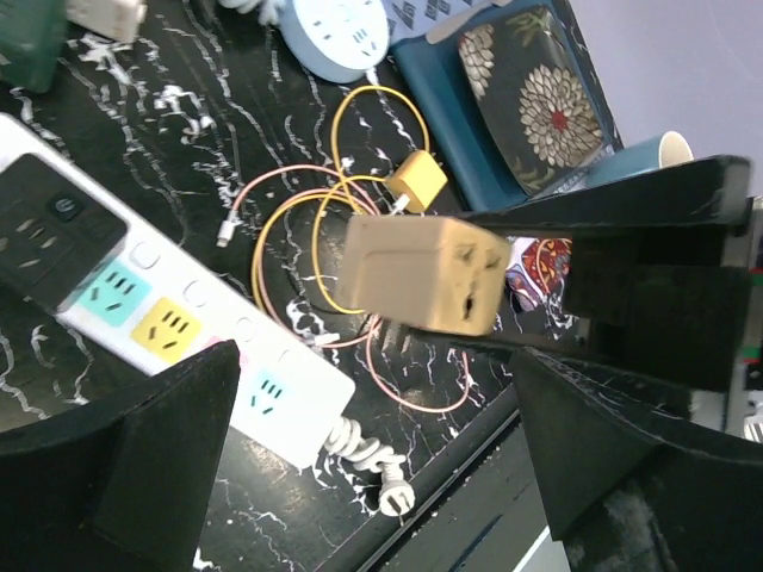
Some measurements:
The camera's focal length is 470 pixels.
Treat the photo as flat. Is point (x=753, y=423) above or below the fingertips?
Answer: below
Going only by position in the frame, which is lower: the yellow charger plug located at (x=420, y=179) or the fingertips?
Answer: the fingertips
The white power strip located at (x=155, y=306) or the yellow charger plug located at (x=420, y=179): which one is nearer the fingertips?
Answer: the white power strip
